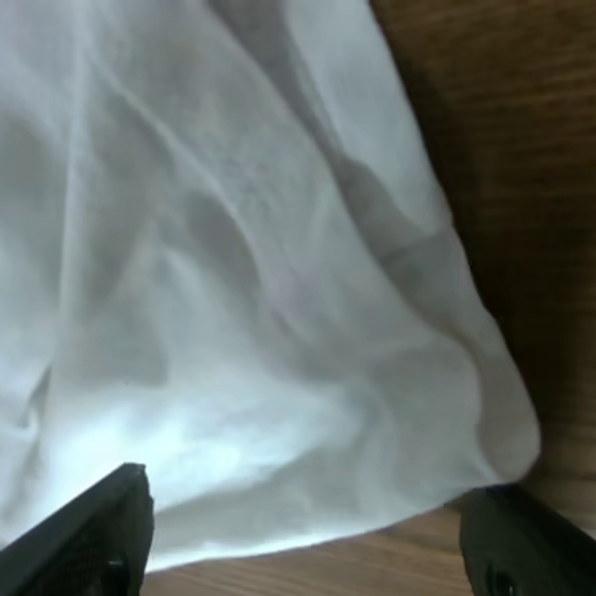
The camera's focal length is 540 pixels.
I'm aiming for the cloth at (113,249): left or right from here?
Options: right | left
left
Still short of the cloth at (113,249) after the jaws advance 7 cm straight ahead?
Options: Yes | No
No
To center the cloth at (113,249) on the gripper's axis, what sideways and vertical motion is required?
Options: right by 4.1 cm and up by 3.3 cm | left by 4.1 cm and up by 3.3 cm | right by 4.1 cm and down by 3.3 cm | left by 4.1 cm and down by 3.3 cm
left by 4.1 cm and up by 3.3 cm
